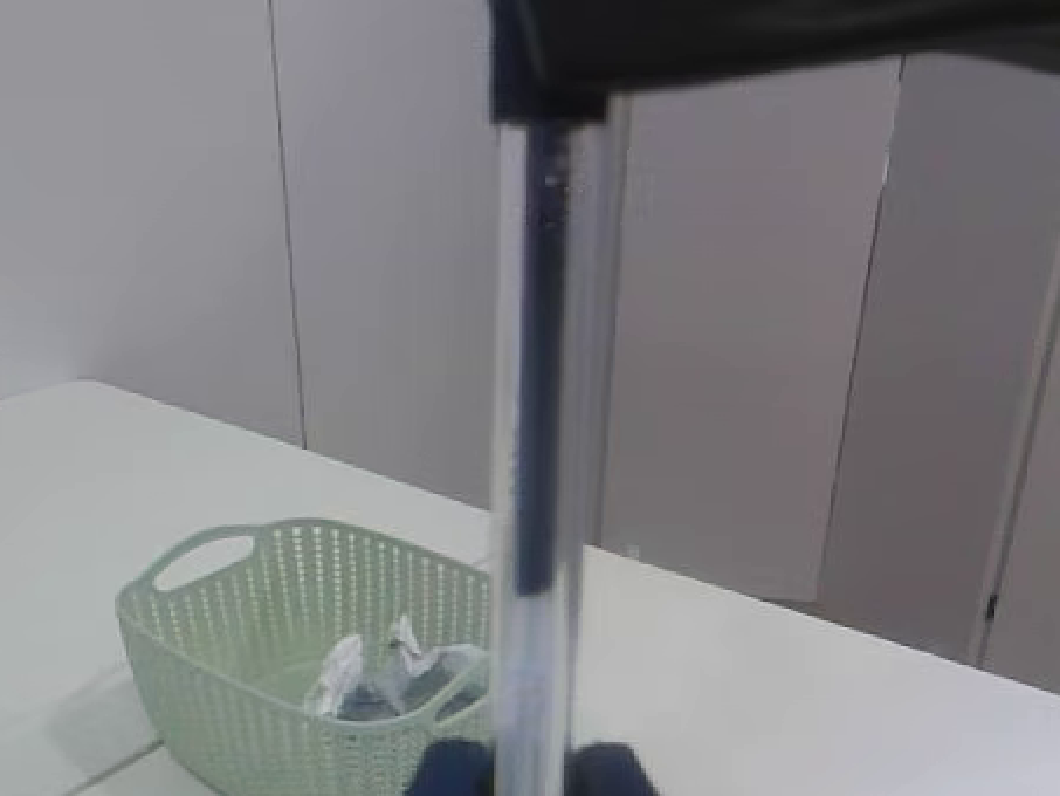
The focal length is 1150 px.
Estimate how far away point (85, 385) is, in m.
1.224
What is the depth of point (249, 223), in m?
1.375
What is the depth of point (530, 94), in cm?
8.4
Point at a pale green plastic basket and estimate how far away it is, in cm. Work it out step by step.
Position in the image: (230, 644)
Endpoints: (192, 770), (422, 550)
Span in the image = sqrt((422 - 192)**2 + (770 - 550)**2) = 318 px
Actual span ~ 17.2 cm
Depth = focal length * actual span / span in the image = 1150 * 17.2 / 318 = 62.2 cm
